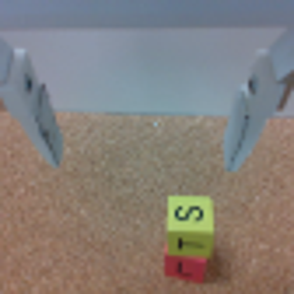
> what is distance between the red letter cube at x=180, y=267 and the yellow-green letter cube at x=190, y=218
about 54 millimeters
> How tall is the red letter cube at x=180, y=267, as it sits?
about 33 millimeters
